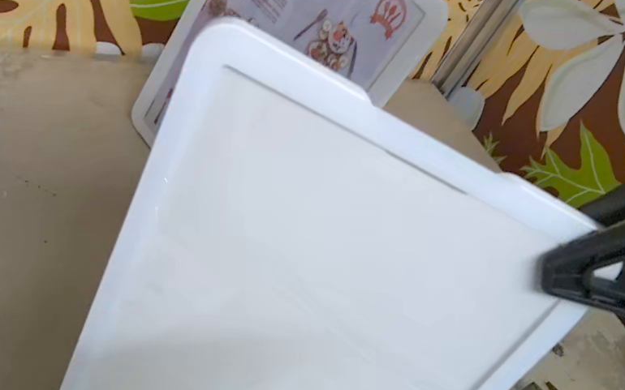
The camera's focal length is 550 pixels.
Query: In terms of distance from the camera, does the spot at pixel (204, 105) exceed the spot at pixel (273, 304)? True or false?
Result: False.
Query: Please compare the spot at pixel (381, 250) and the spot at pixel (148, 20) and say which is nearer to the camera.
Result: spot at pixel (381, 250)
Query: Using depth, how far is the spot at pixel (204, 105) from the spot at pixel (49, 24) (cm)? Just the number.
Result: 39.7
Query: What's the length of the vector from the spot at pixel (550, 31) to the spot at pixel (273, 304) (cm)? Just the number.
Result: 66.7
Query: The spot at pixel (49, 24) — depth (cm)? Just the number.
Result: 49.8
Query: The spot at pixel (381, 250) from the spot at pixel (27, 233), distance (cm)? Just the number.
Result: 25.7
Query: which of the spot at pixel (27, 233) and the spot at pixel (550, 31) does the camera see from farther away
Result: spot at pixel (550, 31)
